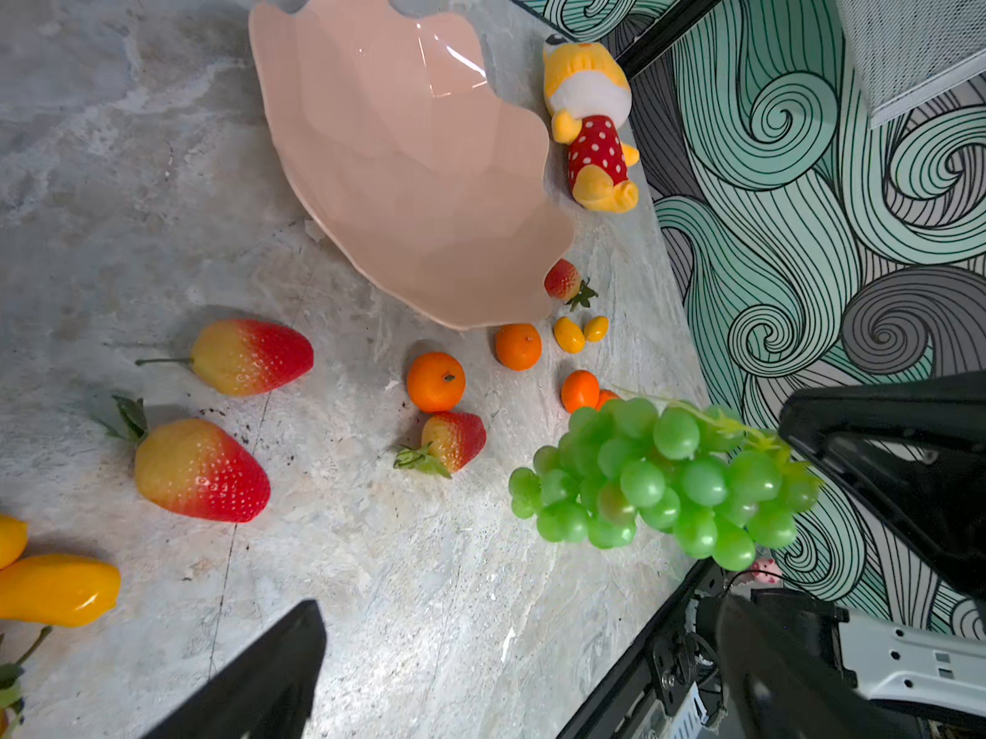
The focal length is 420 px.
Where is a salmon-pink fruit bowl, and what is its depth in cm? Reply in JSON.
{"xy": [411, 157], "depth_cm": 34.9}
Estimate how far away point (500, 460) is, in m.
0.35
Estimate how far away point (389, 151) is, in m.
0.33
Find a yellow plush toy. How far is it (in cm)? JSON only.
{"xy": [588, 90], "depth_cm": 47.2}
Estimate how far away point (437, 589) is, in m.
0.29
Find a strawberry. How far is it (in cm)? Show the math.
Position in the image: (452, 432)
Edge pixels: (421, 471), (473, 414)
Size in the image = √((473 − 421)² + (471 − 414)²) = 77 px
Real size ≈ 5.3 cm
Depth = focal length × real size / size in the image = 420 × 5.3 / 77 = 28.9 cm
